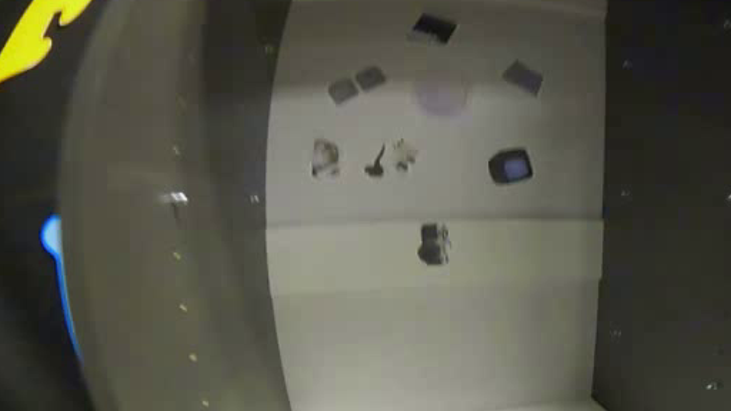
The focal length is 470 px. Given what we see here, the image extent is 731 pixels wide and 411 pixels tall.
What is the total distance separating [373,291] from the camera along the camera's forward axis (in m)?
0.459

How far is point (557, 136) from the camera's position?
1.526 feet

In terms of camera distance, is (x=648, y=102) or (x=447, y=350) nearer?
(x=648, y=102)

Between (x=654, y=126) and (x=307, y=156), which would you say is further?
(x=307, y=156)

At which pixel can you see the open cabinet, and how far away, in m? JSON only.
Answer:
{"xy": [169, 267], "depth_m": 0.242}

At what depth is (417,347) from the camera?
1.493ft

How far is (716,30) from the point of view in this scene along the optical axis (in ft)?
0.878

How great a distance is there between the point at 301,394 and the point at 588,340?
1.095 ft

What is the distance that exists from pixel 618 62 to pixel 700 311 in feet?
1.061

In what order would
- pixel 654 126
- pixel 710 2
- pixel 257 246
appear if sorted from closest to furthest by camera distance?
pixel 710 2
pixel 654 126
pixel 257 246

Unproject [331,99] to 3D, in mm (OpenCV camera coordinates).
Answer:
(-43, -128, 481)

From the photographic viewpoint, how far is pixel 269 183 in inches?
18.60

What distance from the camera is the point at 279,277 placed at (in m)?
0.461

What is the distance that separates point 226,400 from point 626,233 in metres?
0.392

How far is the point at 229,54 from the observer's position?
1.084ft

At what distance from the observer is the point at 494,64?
475mm

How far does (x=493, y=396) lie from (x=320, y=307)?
221 mm

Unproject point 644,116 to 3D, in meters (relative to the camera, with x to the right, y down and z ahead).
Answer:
(0.251, -0.111, 0.372)
